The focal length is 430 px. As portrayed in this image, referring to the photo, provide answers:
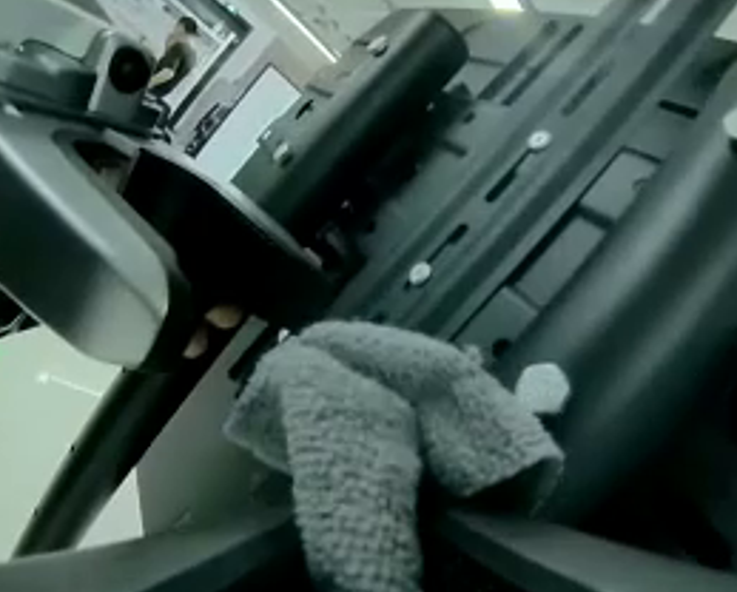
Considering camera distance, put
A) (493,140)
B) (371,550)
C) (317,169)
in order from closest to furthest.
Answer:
(371,550)
(493,140)
(317,169)

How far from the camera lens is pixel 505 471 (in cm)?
9.0

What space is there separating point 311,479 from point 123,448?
10.81 inches

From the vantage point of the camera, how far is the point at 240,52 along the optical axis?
434.6cm

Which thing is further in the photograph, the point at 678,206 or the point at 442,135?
the point at 442,135

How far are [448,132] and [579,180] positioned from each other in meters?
0.100

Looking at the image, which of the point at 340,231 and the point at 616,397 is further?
the point at 340,231

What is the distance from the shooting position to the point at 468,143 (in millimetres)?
231

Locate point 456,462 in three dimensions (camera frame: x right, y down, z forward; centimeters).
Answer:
(2.0, 3.8, 9.3)

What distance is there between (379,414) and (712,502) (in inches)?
4.04

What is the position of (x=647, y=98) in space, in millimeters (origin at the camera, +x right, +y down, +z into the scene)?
(130, -92, 166)

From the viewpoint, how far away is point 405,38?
0.788 ft

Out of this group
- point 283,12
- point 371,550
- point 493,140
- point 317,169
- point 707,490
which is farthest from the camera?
point 283,12

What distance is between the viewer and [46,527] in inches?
11.75

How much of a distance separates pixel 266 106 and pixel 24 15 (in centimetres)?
256.0

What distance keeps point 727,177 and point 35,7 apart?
22.1cm

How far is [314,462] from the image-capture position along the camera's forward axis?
0.087 m

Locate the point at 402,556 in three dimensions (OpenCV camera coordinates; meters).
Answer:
(0.007, 0.053, 0.079)

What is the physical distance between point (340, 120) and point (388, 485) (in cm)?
22.1

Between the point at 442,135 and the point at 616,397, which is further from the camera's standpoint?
the point at 442,135

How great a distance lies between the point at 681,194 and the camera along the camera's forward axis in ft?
0.316

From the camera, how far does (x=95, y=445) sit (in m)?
0.282

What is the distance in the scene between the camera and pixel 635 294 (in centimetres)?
10.8
